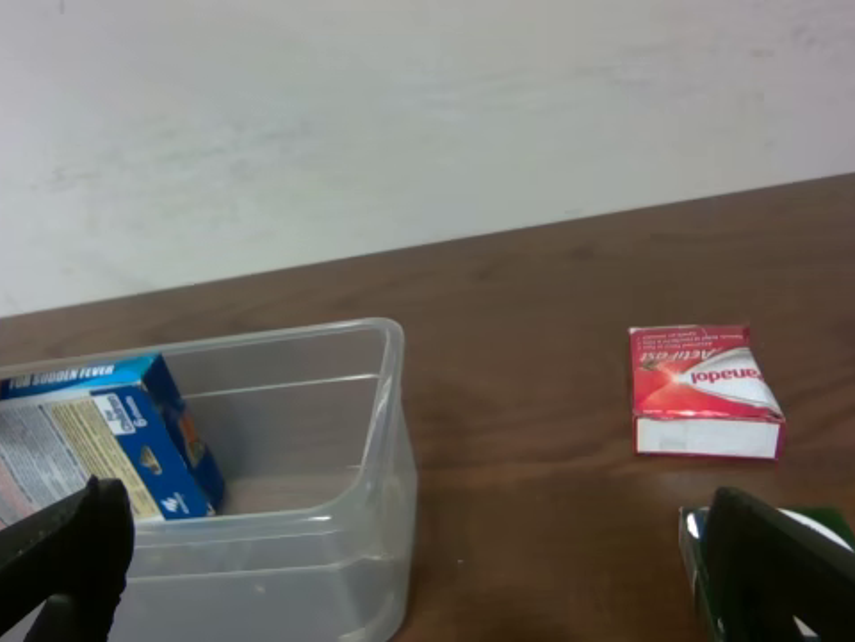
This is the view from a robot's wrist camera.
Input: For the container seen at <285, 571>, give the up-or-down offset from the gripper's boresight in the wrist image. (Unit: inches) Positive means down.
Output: 3.9
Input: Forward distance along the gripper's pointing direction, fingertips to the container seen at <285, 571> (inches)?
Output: 3.2
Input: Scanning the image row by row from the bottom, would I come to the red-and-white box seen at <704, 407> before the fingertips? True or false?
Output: false
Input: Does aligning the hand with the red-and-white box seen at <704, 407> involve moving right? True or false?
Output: true
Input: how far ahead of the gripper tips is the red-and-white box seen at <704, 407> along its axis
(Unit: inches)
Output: 7.0
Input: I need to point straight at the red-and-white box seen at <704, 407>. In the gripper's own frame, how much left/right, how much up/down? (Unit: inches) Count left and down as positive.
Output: (-5.7, 3.6)
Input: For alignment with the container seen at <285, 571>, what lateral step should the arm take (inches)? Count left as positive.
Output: 1.9
